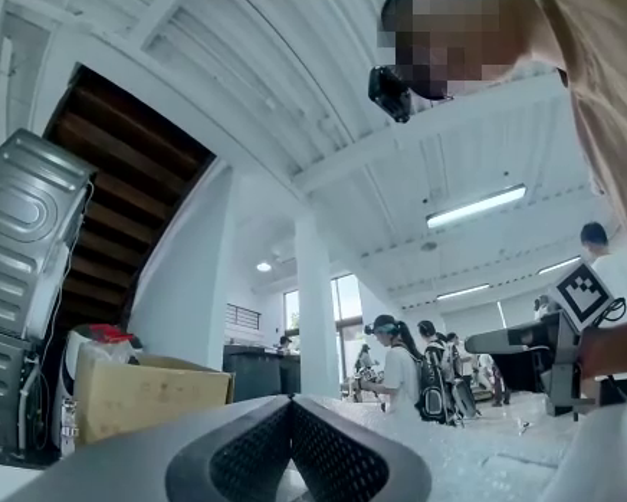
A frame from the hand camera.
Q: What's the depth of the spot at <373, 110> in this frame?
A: 165 cm
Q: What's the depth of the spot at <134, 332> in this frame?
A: 170 cm
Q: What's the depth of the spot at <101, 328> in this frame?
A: 63 cm
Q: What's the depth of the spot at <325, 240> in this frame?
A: 225 cm
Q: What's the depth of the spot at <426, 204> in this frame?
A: 261 cm
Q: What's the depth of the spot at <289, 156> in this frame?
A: 197 cm
